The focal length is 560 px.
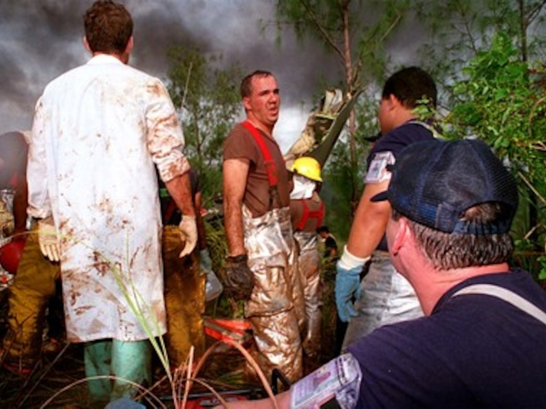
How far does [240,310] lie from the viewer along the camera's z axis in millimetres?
5886

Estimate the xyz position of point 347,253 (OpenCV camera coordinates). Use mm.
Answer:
(365, 238, 2735)

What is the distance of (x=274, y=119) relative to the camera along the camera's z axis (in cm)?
400

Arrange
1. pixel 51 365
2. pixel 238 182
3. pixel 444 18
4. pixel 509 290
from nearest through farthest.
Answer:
1. pixel 509 290
2. pixel 51 365
3. pixel 238 182
4. pixel 444 18

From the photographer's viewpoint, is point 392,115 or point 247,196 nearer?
point 392,115

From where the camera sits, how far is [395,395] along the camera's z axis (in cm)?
105

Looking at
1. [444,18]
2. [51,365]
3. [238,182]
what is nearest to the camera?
[51,365]

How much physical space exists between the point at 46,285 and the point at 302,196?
3.29 m

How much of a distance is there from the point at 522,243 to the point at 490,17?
8138 mm

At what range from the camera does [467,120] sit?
7.64ft

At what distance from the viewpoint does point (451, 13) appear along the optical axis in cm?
1057

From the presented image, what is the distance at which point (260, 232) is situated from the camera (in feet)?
12.0

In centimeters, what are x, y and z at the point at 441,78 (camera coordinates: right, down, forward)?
(310, -233, 1030)

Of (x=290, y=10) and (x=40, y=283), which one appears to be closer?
(x=40, y=283)

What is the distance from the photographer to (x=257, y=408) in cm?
123

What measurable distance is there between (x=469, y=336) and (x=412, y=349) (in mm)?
110

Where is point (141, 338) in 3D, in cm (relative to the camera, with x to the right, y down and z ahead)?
(-60, 62, 258)

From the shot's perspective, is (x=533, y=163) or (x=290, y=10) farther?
(x=290, y=10)

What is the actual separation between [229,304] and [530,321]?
16.9 feet

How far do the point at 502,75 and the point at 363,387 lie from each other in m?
1.57

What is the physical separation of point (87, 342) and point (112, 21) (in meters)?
1.53

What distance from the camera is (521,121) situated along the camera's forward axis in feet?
6.93

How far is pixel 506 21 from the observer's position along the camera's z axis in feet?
30.7
